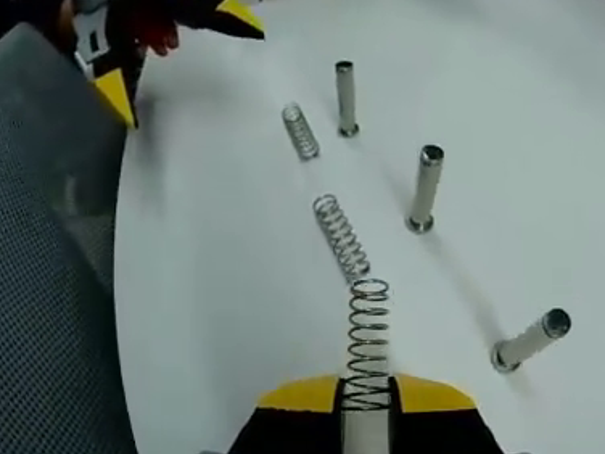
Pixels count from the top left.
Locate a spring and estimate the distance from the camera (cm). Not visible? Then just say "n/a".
(369, 316), 17.0 cm
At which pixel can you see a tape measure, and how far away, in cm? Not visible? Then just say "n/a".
n/a
